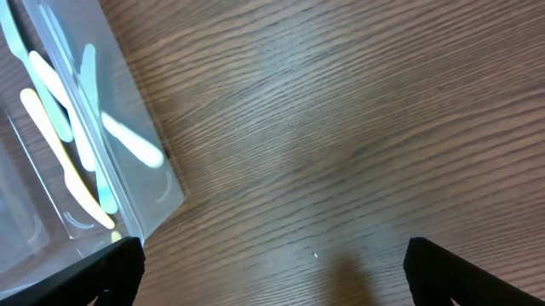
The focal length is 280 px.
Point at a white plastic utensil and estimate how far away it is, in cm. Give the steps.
Pixel: (31, 101)
Opposite edges: (22, 91), (102, 224)
Apparent size = sqrt((102 - 22)^2 + (224 - 91)^2) = 155 px
Real size: about 16.7 cm
Depth = focal length * real size / apparent size = 280 * 16.7 / 155 = 30.2 cm
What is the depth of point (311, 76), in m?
0.254
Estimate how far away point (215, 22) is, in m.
0.259
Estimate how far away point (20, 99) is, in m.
0.307
